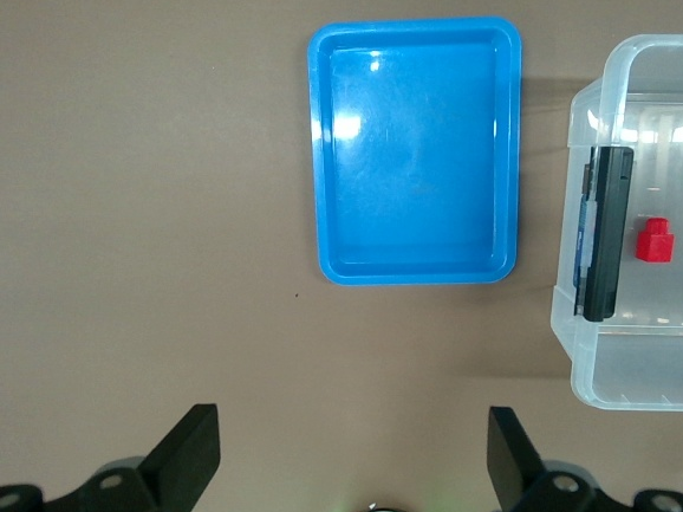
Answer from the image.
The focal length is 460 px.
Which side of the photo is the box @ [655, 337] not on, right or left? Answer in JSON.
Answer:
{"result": "left"}
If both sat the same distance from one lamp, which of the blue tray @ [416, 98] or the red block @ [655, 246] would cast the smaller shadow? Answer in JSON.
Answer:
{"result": "the red block"}
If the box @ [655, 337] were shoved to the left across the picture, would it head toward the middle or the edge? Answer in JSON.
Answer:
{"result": "the middle"}
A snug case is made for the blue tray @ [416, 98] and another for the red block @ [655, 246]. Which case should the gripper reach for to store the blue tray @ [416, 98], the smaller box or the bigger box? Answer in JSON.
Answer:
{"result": "the bigger box"}
